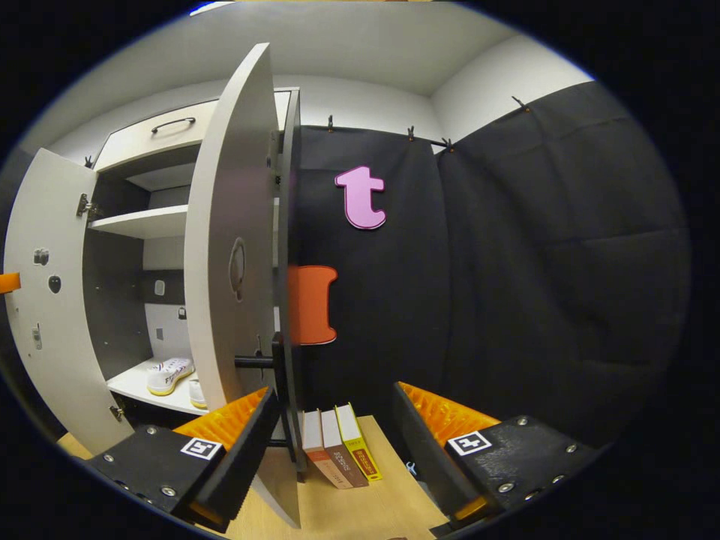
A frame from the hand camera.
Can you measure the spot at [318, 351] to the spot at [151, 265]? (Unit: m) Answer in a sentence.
In the real scene, the spot at [318, 351] and the spot at [151, 265] are separated by 0.661 metres, point to point.
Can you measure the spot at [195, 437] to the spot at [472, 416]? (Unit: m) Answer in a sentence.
In the real scene, the spot at [195, 437] and the spot at [472, 416] are separated by 0.134 metres, point to point.
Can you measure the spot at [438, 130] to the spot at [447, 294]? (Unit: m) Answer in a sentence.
In the real scene, the spot at [438, 130] and the spot at [447, 294] are separated by 1.498 metres, point to point.
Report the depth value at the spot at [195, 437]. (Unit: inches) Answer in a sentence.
From the viewpoint of this photo, the spot at [195, 437] is 2.4 inches away.
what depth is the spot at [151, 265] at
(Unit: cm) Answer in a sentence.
Looking through the camera, the spot at [151, 265] is about 51.7 centimetres away.
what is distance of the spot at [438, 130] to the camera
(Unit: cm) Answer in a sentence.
The spot at [438, 130] sits 150.2 centimetres from the camera.
